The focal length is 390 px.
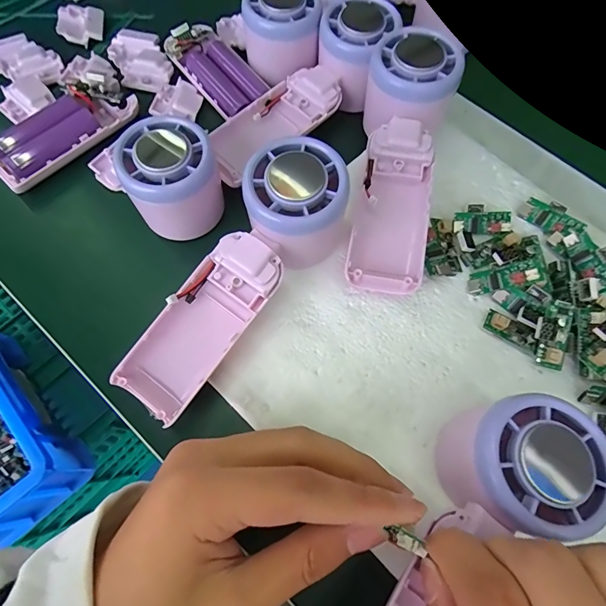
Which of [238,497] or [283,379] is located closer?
[238,497]

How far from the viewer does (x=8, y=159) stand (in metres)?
0.254

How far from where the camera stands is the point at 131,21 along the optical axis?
1.089ft

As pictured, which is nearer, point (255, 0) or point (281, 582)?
point (281, 582)

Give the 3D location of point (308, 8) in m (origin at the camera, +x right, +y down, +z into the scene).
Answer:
(0.004, -0.201, 0.269)

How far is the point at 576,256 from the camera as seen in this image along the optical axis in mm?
244

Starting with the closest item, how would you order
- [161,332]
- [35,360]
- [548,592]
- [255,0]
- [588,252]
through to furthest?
[548,592], [161,332], [588,252], [255,0], [35,360]

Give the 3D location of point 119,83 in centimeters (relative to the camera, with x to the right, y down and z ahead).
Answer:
(-13.7, -16.4, 29.5)

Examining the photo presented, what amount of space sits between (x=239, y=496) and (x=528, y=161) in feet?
0.987

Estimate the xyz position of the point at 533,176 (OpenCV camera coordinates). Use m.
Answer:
(0.170, -0.093, 0.291)

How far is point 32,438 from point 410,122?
1.582 ft

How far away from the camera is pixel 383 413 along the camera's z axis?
0.714ft

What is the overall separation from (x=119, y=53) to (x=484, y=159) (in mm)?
290

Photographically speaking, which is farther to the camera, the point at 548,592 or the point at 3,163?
the point at 3,163

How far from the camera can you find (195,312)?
22.4cm

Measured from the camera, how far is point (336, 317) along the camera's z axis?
0.237m

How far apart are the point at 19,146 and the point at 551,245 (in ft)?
1.152

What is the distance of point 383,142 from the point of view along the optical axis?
0.795 ft

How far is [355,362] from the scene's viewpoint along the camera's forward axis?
228 mm

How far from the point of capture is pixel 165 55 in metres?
0.308

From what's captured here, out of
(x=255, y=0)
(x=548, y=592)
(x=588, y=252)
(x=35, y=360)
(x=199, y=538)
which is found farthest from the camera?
(x=35, y=360)

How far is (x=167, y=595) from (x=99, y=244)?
218 millimetres
